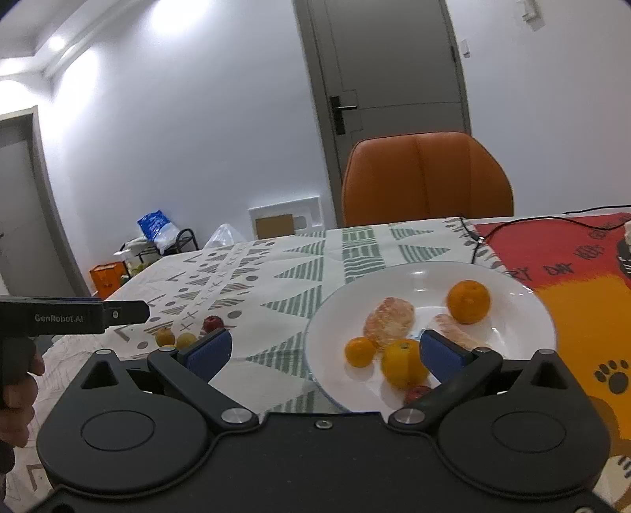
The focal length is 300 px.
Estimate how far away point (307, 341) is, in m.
0.228
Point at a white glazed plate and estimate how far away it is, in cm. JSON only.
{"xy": [525, 315], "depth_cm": 20.8}
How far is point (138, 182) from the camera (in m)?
1.830
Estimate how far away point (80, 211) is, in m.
1.990
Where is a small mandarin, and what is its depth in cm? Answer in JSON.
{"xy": [359, 351], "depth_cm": 22.8}
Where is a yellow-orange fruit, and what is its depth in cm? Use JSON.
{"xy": [403, 363], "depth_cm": 19.3}
